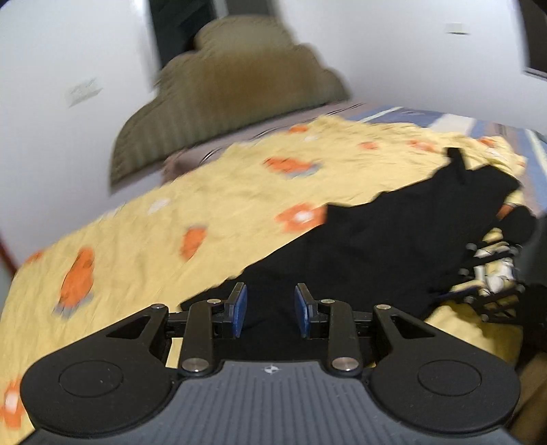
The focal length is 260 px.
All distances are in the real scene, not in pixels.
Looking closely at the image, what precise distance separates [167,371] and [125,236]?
52.7 centimetres

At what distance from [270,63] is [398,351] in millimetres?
1810

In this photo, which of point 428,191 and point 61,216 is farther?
point 61,216

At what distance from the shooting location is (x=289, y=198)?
508 mm

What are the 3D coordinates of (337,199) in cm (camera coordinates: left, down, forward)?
(-12.5, -5.5, 47.7)

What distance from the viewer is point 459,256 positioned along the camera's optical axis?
264mm

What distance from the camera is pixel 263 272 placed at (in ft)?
1.026

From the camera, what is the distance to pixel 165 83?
1.114 meters

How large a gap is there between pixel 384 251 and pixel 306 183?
29.7 cm

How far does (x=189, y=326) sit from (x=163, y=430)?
1.81 inches

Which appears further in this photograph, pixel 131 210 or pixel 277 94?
pixel 277 94

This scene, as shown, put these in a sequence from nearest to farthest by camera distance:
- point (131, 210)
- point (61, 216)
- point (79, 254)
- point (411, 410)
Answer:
1. point (411, 410)
2. point (79, 254)
3. point (131, 210)
4. point (61, 216)

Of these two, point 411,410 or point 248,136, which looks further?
point 248,136

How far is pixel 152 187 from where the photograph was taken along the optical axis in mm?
1275

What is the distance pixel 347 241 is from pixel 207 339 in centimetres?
27.4

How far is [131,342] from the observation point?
0.064 metres

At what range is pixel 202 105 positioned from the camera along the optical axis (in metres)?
1.291

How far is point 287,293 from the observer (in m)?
0.277

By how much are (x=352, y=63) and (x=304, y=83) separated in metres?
0.710

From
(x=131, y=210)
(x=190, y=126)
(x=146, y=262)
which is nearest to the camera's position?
(x=146, y=262)

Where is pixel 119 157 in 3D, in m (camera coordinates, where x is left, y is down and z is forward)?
(0.767, -0.351, 1.090)

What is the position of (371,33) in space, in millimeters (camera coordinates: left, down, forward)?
(-876, -1703, 1631)

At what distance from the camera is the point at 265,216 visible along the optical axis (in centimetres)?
46.6
